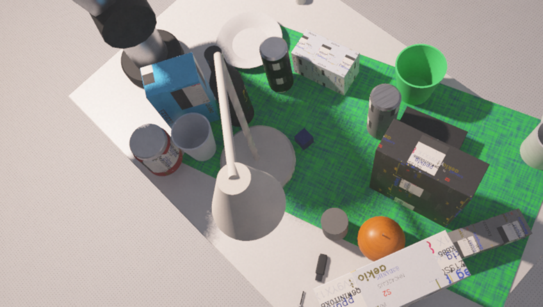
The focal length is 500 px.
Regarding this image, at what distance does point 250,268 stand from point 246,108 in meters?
0.303

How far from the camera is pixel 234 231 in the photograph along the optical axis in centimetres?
62.0

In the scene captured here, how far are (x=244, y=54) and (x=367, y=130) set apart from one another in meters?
0.314

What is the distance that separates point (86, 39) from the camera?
2.218 metres

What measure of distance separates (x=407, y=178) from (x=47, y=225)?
159.4 centimetres

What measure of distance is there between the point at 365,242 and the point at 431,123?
262 mm

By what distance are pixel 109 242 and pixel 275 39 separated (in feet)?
4.122

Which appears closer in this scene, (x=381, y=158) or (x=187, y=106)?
(x=381, y=158)

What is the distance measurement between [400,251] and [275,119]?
1.575 ft

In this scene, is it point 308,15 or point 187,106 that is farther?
point 308,15

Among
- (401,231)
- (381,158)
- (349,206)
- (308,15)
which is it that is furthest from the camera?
(308,15)

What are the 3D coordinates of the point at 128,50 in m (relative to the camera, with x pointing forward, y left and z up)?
(0.982, 0.284, 0.205)

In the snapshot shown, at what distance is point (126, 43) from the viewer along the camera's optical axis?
92.0 centimetres

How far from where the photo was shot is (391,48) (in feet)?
3.389

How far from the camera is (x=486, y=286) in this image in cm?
84.5

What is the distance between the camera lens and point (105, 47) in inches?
86.12

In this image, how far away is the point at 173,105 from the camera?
924mm

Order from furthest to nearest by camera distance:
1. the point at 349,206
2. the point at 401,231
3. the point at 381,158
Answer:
the point at 349,206, the point at 401,231, the point at 381,158

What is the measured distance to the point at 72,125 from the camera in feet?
6.788

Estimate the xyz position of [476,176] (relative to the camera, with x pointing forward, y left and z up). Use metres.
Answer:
(0.713, -0.294, -0.034)

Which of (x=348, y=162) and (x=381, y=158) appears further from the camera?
(x=348, y=162)

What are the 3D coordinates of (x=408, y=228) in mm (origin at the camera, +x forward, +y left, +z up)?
(896, -247, -135)

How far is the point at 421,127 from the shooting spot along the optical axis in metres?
0.922
